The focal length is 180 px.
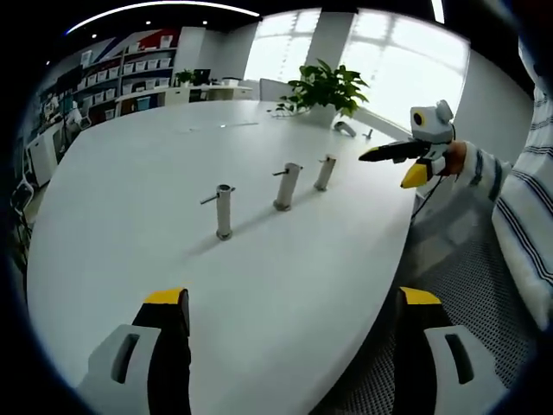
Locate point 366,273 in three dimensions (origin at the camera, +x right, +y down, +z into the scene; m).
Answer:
(0.097, 0.077, 0.203)

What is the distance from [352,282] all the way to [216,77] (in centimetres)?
586.1

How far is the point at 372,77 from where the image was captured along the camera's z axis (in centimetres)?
181.3

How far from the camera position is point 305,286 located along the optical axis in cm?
17.4

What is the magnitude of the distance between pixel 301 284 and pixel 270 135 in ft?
1.52

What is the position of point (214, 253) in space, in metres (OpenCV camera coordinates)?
(-0.078, 0.044, 0.178)

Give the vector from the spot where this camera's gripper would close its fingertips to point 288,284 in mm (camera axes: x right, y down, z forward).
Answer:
(-4, 14, 57)

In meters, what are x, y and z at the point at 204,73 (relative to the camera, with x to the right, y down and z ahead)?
(-1.659, -2.723, 2.540)

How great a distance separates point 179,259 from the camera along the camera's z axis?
159mm

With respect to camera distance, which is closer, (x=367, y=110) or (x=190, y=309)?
(x=190, y=309)

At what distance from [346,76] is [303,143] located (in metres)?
0.55

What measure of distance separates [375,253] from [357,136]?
865 millimetres

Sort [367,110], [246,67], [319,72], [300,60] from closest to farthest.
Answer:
[319,72], [367,110], [300,60], [246,67]

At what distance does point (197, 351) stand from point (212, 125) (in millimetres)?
583

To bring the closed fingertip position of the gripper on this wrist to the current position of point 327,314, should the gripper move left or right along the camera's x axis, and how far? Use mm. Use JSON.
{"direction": "right", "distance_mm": 33}

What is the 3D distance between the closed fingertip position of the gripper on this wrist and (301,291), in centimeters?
5.8

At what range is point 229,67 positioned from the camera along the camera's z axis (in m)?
3.50

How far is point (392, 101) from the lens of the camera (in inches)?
71.14

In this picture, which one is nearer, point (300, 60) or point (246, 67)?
point (300, 60)

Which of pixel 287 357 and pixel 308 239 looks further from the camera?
pixel 308 239

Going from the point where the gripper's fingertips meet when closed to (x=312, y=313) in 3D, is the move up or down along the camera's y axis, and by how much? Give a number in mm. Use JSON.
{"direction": "down", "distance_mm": 37}

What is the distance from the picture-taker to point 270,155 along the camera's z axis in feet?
1.31

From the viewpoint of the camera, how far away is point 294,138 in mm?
540

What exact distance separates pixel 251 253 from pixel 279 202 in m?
0.09

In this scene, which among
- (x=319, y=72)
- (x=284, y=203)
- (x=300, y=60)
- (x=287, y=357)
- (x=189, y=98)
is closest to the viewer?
(x=287, y=357)

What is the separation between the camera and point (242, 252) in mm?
188

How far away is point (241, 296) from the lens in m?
0.15
